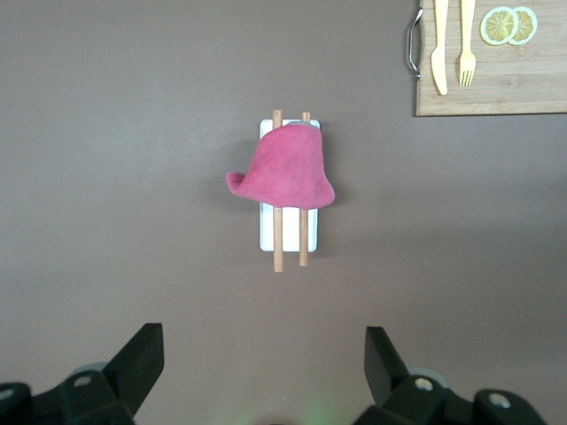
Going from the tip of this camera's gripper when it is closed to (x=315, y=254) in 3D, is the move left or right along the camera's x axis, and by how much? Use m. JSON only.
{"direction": "right", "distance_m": 0.067}

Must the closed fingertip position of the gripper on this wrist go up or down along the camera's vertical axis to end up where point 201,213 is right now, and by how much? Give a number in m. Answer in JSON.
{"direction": "up", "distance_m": 0.067}

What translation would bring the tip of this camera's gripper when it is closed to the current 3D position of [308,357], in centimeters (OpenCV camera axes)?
(5.6, 22.3, 52.9)

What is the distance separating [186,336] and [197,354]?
45 mm

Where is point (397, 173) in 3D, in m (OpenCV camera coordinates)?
(0.205, -0.078, 0.633)

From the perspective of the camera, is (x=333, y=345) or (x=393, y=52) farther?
(x=333, y=345)

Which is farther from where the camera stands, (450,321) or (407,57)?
(450,321)

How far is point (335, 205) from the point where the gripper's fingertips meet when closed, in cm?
49.8

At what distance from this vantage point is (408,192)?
2.092ft

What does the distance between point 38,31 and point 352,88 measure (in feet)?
1.849

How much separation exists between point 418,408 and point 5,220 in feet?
2.646

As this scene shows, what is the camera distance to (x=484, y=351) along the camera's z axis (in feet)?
2.245

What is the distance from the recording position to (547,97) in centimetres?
59.7

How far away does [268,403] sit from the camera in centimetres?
71.1

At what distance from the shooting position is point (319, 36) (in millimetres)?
598

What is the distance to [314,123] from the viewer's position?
2.020 feet

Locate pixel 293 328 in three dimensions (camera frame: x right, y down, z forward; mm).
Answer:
(15, 225, 684)

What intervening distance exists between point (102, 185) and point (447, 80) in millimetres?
655

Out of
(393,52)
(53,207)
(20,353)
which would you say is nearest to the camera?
(393,52)

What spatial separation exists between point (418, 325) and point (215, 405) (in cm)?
45.0

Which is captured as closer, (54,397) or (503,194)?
(54,397)

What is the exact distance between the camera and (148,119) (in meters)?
0.624

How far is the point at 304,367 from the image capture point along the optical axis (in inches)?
27.44

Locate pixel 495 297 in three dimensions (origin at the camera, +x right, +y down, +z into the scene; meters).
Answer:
(0.410, 0.158, 0.666)

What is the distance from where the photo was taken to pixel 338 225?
65.0 centimetres

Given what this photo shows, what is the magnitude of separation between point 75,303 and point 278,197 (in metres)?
0.490

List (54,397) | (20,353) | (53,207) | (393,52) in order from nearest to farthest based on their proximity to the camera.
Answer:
(54,397)
(393,52)
(53,207)
(20,353)
